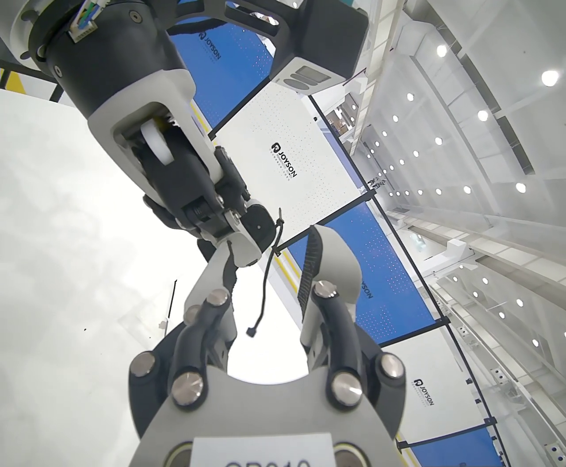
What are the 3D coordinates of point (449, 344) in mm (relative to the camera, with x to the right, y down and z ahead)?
(1454, 990, 1761)

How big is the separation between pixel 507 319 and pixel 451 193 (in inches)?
100.81

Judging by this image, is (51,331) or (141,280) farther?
(141,280)

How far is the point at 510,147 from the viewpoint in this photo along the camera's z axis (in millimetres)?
2854

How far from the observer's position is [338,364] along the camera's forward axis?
62mm

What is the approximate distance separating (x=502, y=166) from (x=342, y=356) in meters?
4.697

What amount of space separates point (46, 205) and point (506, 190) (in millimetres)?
4995

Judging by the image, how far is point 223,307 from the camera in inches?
3.11

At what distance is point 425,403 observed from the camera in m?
2.032

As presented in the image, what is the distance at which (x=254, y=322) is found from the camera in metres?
0.479

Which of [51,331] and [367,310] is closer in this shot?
[51,331]

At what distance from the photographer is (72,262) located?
9.78 inches

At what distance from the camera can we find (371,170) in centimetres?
534.8

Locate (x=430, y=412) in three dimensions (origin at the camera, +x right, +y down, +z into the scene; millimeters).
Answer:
(1553, 1868, 2055)

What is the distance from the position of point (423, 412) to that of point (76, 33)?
3.201 m

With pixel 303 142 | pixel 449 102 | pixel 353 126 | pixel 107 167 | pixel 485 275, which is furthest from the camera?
pixel 353 126

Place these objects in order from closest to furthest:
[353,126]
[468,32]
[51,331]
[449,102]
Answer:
[51,331], [468,32], [449,102], [353,126]

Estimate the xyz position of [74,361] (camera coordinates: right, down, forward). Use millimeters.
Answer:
(-202, 133, 204)

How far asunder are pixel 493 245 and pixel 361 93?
3688mm

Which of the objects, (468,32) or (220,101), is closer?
(220,101)

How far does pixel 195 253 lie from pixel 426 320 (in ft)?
6.012

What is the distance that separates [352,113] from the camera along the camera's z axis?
4752 mm

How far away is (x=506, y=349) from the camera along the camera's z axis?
3.483 metres
